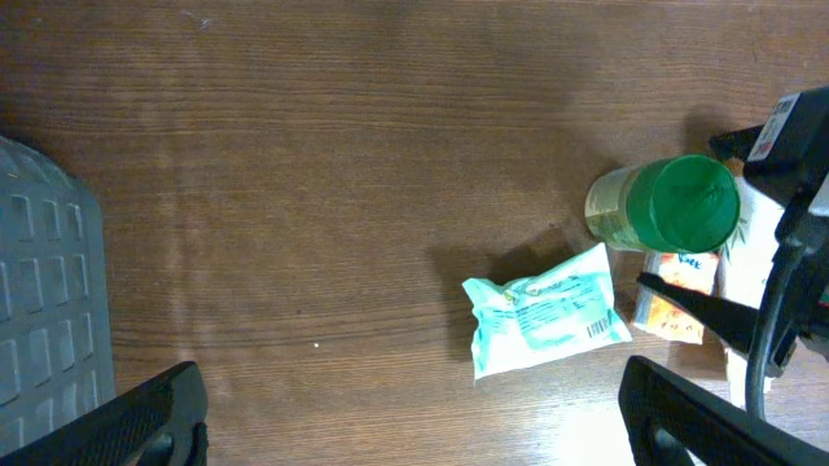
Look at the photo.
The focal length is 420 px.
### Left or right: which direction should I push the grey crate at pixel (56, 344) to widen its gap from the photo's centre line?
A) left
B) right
A) left

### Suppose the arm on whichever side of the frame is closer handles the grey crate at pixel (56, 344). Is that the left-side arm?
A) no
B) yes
B) yes

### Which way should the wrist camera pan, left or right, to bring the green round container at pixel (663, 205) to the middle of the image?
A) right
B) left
A) right

